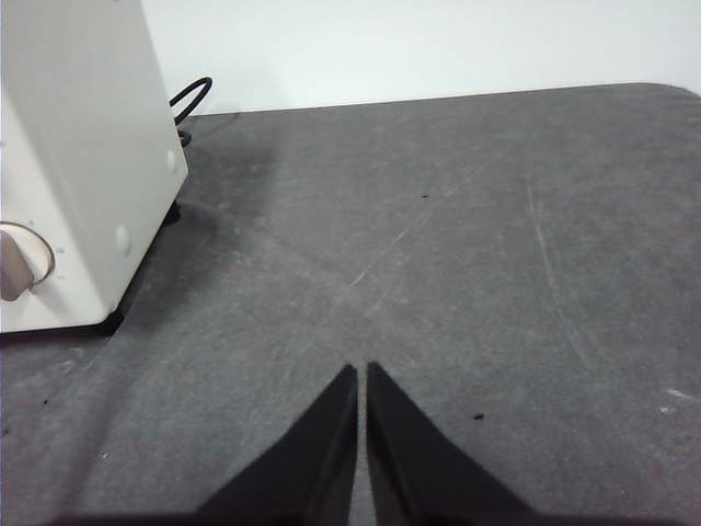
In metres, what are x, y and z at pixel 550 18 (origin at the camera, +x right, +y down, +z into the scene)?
(0.244, -0.311, 0.634)

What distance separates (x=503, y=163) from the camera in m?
0.499

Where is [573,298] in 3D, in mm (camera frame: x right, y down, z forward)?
(139, 24, 322)

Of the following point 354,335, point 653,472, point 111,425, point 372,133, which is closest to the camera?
point 653,472

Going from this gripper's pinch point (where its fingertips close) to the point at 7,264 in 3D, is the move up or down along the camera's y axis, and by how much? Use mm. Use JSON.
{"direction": "up", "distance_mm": 28}

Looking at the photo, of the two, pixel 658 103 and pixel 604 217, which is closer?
pixel 604 217

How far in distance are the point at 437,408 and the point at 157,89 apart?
12.53 inches

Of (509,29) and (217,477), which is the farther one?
(509,29)

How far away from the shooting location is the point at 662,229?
0.381 metres

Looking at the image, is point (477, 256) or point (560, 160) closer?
point (477, 256)

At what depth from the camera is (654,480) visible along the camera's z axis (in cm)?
21.7

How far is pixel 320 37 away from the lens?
639 millimetres

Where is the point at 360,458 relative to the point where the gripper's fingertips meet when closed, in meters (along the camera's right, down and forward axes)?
(0.000, 0.064, 0.112)

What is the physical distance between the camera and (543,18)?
633 mm

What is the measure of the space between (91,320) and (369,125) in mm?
424

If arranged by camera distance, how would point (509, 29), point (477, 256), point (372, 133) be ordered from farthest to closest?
point (509, 29), point (372, 133), point (477, 256)

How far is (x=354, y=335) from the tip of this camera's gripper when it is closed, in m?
0.183

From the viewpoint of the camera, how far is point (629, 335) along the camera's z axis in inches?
11.45

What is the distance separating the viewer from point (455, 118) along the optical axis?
24.26 inches

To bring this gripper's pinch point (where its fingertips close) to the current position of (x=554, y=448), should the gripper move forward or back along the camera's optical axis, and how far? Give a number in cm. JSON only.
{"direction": "forward", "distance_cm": 11.0}

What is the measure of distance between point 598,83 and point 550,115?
14.4cm

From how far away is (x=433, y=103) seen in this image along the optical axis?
0.672 metres

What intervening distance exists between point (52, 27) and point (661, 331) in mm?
371

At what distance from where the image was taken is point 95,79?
29.1cm

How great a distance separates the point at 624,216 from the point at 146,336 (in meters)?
0.370

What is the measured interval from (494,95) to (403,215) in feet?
1.151

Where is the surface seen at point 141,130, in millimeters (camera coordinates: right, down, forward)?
(-154, -93, 352)
